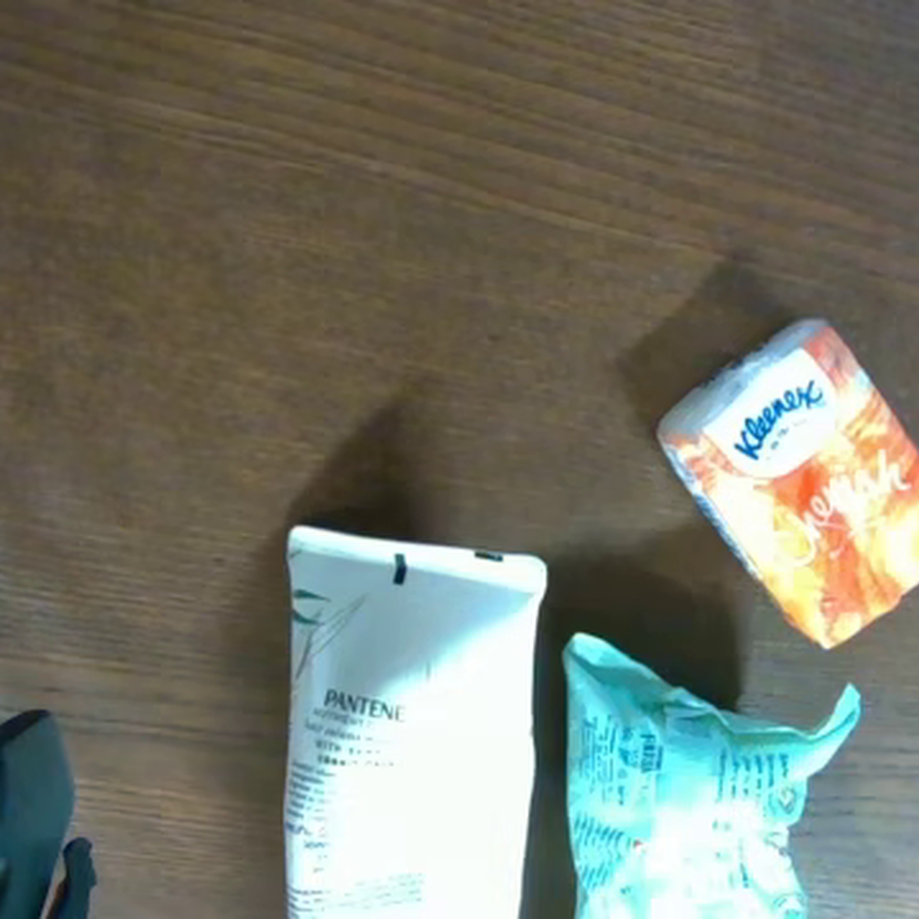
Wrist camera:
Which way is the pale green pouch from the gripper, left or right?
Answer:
right
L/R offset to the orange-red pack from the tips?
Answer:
right 8.2 centimetres
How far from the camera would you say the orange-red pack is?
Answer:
21.6 centimetres
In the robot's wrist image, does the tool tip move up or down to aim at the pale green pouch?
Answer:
down
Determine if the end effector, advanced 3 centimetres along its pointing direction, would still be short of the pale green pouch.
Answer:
yep
